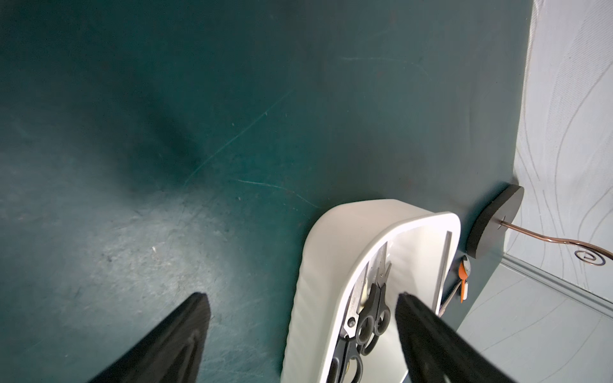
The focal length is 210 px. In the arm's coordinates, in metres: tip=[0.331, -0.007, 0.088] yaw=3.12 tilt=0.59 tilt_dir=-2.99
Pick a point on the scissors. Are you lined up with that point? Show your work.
Scissors: at (375, 314)
Going straight down, the gripper lands at: (246, 228)
Gap right in the picture ≈ 0.128 m
Gap up in the picture ≈ -0.135 m
Picture right, in the arm's axes = (cos(yaw), sin(yaw)) = (cos(3.12), sin(3.12)) = (-1.000, 0.022)
Picture up, in the arm's axes = (-sin(yaw), cos(yaw)) = (-0.022, -1.000)
Move = gap right × picture right + gap up × picture up = 0.128 × (-1.000, 0.022) + (-0.135) × (-0.022, -1.000) = (-0.125, 0.138) m
Goal = tip + move = (0.331, -0.007) + (-0.125, 0.138) = (0.206, 0.131) m
Length of the move = √((-0.125)² + 0.138²) = 0.186 m
Lined up (within 0.02 m)? 0.186 ≥ 0.02, so no
